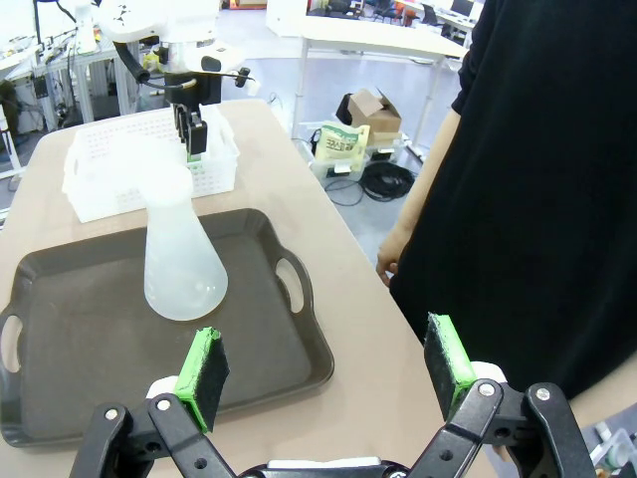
Looking through the camera, the surface at x=562, y=330 is about 0.294 m away.
Measured from the camera, the farther of the surface at x=365, y=222 and the surface at x=128, y=120 is the surface at x=365, y=222.
From the viewpoint of this photo, the surface at x=99, y=43 is 1.701 m away.
The surface at x=590, y=85 has a depth from the camera of 0.223 m.
Along the camera's viewing axis, the surface at x=539, y=134 is 0.286 m out.
